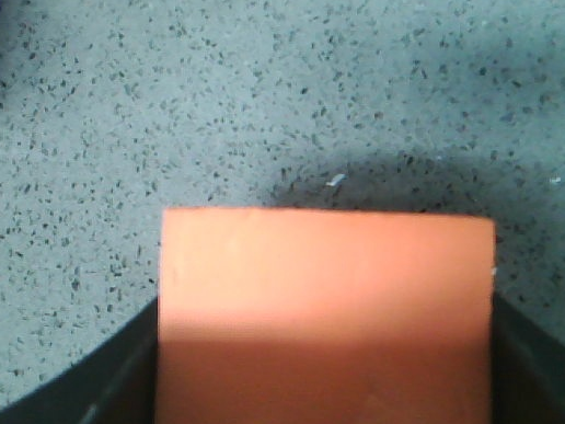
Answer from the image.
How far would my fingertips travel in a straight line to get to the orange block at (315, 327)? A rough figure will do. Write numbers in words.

three centimetres

